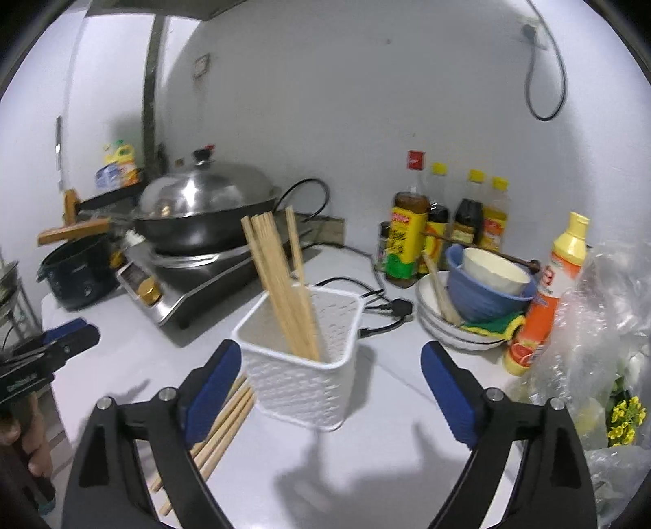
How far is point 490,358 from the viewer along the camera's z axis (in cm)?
31.0

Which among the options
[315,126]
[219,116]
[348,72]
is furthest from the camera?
[219,116]

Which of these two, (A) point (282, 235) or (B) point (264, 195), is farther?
(A) point (282, 235)

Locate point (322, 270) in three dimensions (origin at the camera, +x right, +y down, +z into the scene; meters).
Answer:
(-0.015, -0.005, 0.548)

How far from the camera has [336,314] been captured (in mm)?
269

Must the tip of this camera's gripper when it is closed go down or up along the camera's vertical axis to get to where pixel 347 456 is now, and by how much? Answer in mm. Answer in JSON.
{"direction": "down", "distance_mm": 149}

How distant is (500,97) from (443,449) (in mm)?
609

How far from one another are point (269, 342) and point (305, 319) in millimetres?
50

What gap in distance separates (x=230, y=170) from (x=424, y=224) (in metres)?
0.369

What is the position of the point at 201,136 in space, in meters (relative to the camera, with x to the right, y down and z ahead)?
(-0.473, -0.504, 0.731)

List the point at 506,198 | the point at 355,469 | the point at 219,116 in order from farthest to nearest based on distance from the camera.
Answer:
the point at 219,116 > the point at 506,198 > the point at 355,469

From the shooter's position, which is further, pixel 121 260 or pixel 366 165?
pixel 366 165

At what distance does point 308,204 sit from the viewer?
65.3 cm

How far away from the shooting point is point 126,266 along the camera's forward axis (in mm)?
390

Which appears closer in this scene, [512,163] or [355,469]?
[355,469]

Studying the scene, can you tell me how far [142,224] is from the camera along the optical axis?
1.067ft

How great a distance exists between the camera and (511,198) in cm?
40.6

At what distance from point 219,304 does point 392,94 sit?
565mm

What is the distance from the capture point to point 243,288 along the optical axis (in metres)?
0.469

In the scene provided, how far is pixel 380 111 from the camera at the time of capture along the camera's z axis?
46.7cm

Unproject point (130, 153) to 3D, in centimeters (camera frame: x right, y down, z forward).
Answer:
(-84.2, -50.6, 71.0)

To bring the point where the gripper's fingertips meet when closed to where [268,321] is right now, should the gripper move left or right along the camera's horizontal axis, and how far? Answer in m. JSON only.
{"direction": "left", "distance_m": 0.065}

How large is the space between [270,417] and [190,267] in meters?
0.275

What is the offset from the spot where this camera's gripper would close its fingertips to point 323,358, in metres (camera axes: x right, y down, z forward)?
(-0.010, 0.074, 0.182)

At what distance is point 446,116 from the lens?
0.406 metres

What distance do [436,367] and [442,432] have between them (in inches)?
8.10

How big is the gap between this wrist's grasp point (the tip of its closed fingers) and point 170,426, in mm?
91
